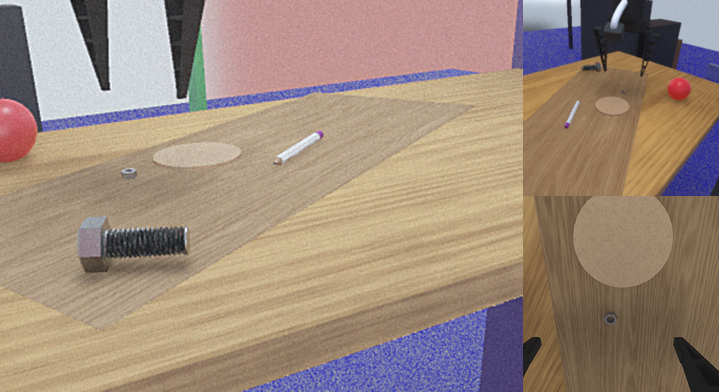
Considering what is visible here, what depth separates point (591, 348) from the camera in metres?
0.24

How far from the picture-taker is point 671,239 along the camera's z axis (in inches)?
7.12

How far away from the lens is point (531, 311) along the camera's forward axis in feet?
0.72

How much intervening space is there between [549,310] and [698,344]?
17.9 centimetres

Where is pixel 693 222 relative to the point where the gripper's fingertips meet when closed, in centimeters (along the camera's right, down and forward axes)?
(7.5, -9.8, 3.7)

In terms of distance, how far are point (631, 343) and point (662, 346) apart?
0.124ft

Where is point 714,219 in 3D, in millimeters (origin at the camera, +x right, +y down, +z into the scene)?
(83, -67, 177)

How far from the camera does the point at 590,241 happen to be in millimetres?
182

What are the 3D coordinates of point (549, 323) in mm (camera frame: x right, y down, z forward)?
(-82, 33, 225)

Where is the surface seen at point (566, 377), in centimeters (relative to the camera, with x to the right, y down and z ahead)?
(-7.2, 11.2, 26.1)

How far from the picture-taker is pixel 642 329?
8.97 inches

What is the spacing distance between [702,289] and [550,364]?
20.5cm

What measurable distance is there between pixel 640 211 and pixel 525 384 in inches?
10.34

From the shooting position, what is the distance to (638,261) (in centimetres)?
19.0

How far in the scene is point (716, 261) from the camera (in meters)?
0.19

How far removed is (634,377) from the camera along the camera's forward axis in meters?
0.26

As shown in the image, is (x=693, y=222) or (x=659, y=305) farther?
(x=659, y=305)

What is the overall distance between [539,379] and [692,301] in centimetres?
22.0

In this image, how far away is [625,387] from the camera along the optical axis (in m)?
0.27

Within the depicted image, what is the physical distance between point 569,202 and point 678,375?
0.24m

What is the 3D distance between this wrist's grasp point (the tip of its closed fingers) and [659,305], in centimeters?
9.2
